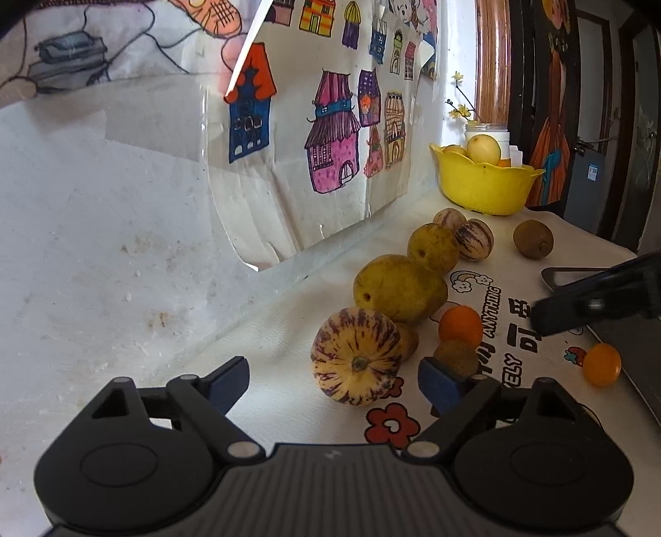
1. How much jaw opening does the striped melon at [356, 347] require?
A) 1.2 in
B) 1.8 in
B
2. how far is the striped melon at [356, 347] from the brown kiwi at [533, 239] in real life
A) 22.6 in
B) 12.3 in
B
